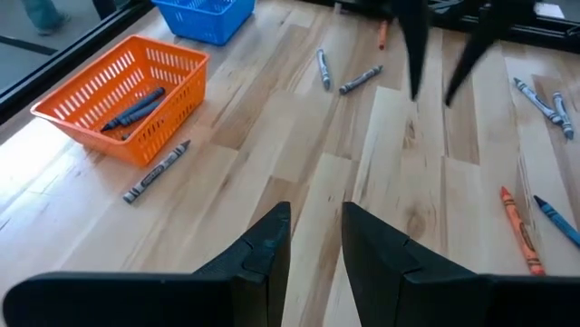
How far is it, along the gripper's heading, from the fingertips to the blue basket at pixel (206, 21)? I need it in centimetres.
36.7 centimetres
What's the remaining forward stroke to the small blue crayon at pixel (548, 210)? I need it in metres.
0.165 metres
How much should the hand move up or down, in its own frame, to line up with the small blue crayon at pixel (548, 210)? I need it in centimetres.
8.7 centimetres down
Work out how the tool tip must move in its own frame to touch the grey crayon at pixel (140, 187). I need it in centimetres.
16.2 centimetres left / 6.4 centimetres down / 16.9 centimetres forward
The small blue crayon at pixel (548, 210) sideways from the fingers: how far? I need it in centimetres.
24.9 centimetres right
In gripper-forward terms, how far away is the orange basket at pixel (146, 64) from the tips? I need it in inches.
12.0 inches
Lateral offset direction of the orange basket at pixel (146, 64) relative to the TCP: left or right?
left
